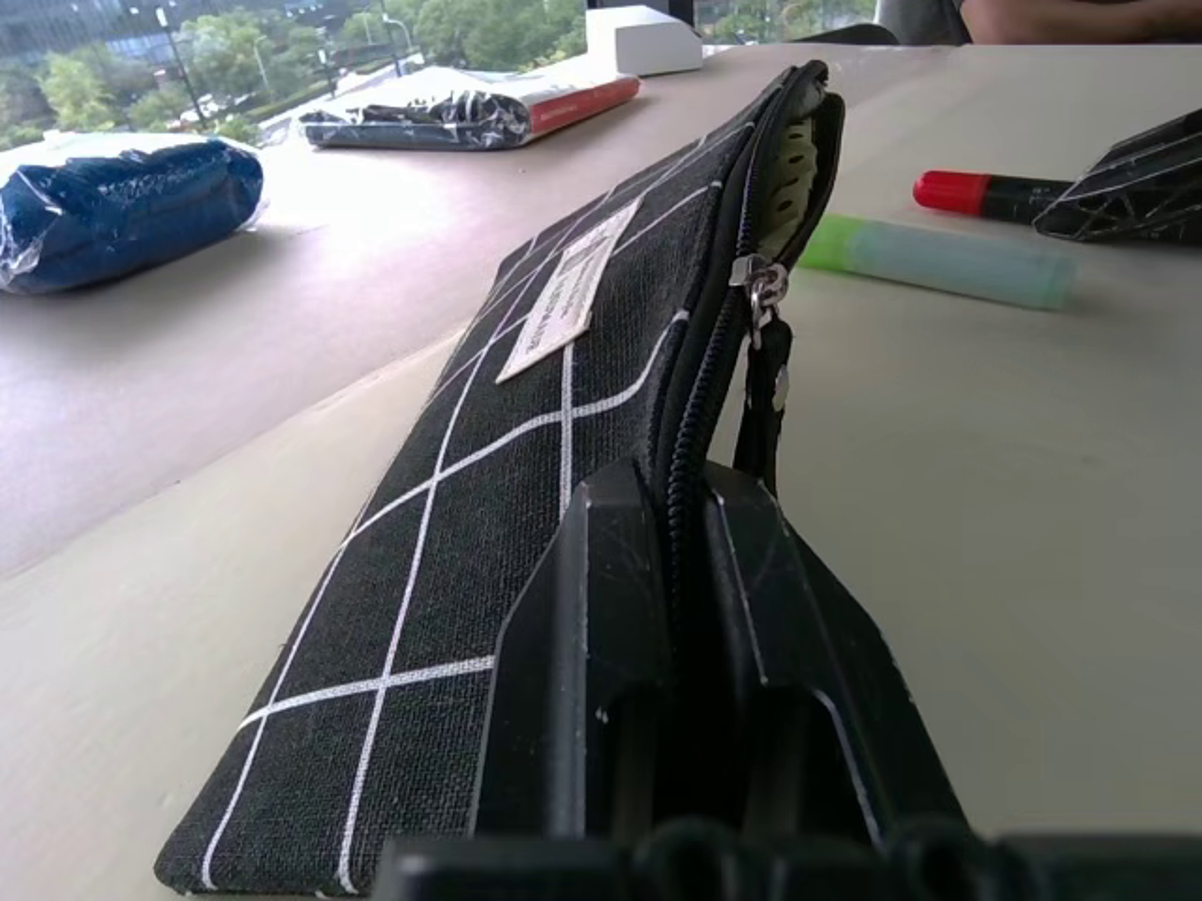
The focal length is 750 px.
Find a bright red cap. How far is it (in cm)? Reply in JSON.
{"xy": [958, 192], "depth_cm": 29.5}
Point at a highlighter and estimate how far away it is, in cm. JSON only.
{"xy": [941, 261], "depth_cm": 25.3}
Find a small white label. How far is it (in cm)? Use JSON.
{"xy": [560, 314], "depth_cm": 15.4}
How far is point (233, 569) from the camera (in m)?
0.175
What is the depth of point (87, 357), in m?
0.280
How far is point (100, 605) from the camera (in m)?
0.170
